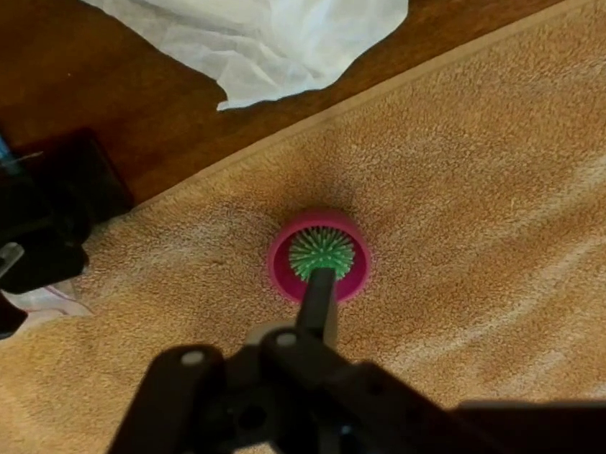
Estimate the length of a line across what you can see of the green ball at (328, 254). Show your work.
Real span ≈ 3.8 cm
Opposite edges: (289, 256), (354, 253)
Span in the image = sqrt((354 - 289)^2 + (256 - 253)^2) = 65 px
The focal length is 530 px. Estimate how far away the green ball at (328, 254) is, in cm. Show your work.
Distance = focal length * real span / span in the image = 530 * 3.8 / 65 = 31.0 cm
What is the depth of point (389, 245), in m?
0.340
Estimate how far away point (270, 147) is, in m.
0.304
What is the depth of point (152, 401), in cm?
9.4
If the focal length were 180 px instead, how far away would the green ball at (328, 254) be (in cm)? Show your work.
Distance = focal length * real span / span in the image = 180 * 3.8 / 65 = 10.5 cm
